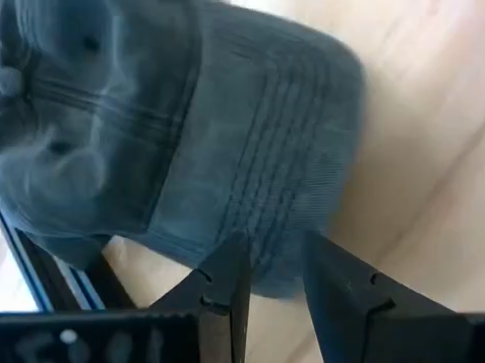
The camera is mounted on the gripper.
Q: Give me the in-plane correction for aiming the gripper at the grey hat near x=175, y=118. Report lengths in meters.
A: Left by 0.040 m / up by 0.036 m
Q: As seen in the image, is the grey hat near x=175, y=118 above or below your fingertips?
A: Above
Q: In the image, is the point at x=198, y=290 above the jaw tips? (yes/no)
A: No
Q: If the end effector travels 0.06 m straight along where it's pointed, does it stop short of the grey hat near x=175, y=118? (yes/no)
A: No
